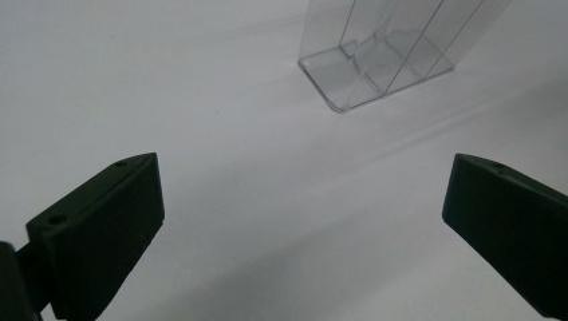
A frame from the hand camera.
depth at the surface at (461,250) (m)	0.169
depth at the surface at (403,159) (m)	0.195
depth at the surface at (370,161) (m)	0.191
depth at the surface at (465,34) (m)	0.203
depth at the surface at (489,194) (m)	0.077
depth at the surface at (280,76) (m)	0.216
